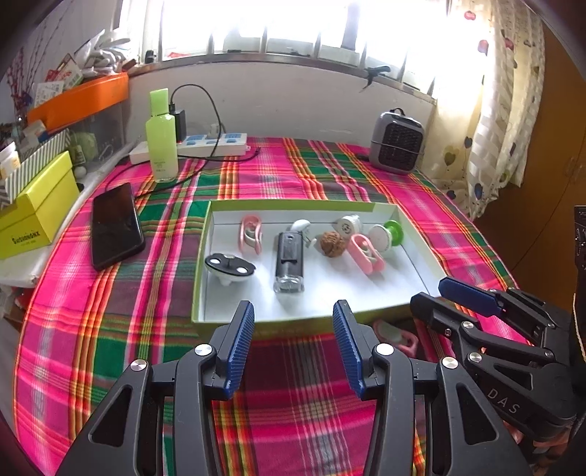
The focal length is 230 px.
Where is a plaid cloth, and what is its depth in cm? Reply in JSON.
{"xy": [297, 419], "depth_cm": 13.0}
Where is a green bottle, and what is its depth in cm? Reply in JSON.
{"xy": [161, 141], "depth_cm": 27.3}
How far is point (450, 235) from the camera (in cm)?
31.9
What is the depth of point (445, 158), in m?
0.588
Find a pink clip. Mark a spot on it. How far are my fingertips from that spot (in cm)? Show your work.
Where the fingertips would meet: pixel (292, 307), depth ≈ 13.1 cm
Pink clip: pixel (369, 260), depth ≈ 23.3 cm
Ahead = object depth − fingertip depth = 23.3 − 13.1 = 10.2 cm
Right of the fingertips ≈ 8.2 cm
Down from the fingertips ≈ -2.3 cm
Straight-line distance = √(ahead² + right² + down²) = √(10.2² + 8.2² + (-2.3)²) = 13.3 cm
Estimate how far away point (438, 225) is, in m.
0.333
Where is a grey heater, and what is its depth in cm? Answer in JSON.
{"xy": [397, 136], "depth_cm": 39.4}
